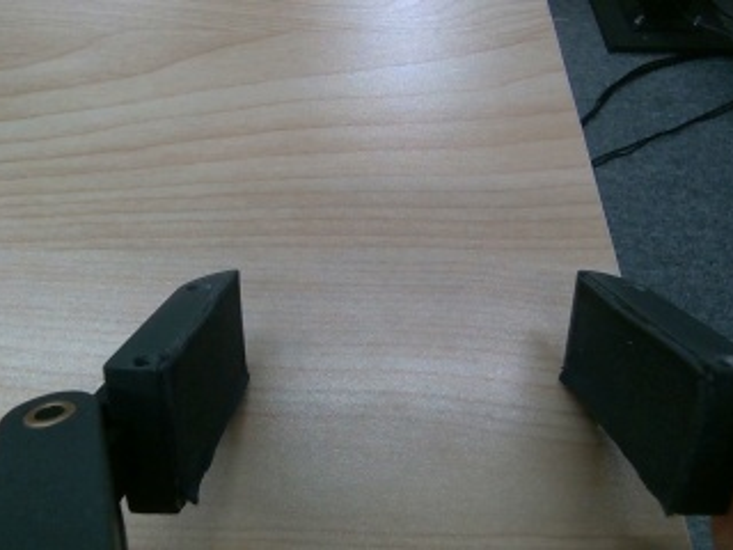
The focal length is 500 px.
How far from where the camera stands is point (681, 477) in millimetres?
65

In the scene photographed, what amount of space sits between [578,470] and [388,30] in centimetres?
13.9

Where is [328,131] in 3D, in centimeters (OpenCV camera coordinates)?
(-1.1, -4.0, 14.0)

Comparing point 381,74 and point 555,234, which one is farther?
point 381,74

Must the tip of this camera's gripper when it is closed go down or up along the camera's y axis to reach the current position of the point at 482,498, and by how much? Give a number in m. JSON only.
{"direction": "down", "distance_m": 0.036}

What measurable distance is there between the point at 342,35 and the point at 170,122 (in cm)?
6.2

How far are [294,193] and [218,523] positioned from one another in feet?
0.253

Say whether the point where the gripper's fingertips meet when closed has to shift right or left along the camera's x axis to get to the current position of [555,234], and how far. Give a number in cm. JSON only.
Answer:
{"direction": "right", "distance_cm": 3.8}

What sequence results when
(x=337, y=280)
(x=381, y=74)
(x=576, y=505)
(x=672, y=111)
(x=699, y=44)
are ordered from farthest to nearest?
(x=699, y=44)
(x=672, y=111)
(x=381, y=74)
(x=337, y=280)
(x=576, y=505)

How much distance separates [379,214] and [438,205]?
15mm

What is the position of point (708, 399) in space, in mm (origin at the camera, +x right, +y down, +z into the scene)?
(43, 16, 62)

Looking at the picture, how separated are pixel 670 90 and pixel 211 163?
130.0 centimetres

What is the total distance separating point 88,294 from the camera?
11.5 cm

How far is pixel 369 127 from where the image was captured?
0.461 feet

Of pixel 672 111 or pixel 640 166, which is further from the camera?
pixel 672 111

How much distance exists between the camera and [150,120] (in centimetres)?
14.2

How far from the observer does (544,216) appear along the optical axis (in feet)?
0.410

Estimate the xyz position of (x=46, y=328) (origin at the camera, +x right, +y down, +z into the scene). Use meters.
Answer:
(-0.071, 0.012, 0.111)

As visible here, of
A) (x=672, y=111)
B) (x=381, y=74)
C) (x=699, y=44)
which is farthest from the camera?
(x=699, y=44)

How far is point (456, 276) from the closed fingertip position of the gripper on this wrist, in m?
0.015

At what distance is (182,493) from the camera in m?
0.067

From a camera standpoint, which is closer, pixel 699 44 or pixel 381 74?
pixel 381 74

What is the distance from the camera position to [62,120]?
0.142 metres

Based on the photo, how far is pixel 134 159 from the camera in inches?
5.32

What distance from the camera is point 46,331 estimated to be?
110 millimetres

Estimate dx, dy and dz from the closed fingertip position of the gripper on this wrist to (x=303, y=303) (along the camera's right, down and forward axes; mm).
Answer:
(-23, 0, 1)

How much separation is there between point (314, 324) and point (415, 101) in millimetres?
75
